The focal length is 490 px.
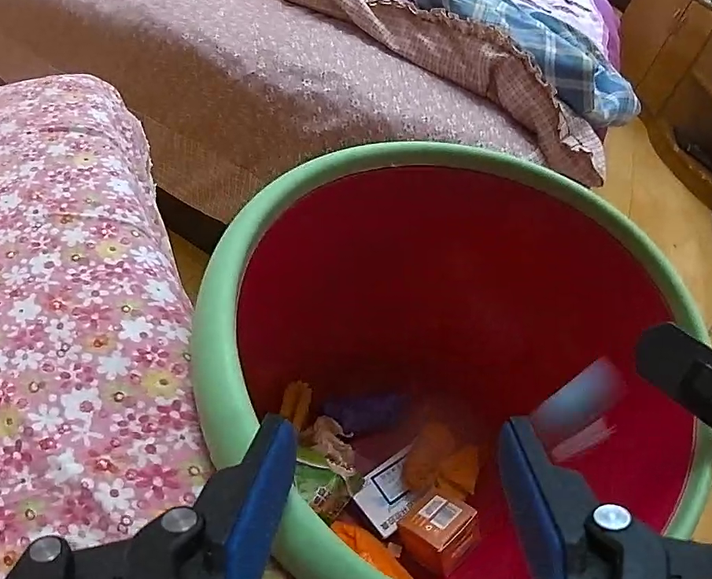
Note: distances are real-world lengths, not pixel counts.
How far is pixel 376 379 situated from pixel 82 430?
0.926ft

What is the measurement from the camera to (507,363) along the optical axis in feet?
1.12

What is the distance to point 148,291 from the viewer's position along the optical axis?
183 millimetres

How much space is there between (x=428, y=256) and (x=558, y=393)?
130mm

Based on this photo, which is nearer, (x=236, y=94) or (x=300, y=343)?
(x=300, y=343)

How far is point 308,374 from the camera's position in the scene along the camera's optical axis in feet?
1.19

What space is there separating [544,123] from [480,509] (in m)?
0.44

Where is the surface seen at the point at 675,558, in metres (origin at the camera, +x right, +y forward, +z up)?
(0.055, 0.061, -0.048)

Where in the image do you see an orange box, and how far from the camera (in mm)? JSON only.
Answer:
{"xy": [441, 530], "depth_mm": 315}

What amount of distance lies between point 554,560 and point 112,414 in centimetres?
14.0

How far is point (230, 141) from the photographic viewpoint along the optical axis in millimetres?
631

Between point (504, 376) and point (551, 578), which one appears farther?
point (504, 376)

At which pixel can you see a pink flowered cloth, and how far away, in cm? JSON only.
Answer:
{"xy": [16, 333], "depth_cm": 15.3}

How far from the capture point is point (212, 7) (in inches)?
24.78

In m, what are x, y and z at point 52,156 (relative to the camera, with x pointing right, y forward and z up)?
(-0.163, 0.214, 0.070)

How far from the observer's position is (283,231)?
0.21m

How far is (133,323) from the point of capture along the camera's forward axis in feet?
0.56

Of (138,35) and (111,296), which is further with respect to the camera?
(138,35)

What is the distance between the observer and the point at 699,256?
4.782ft
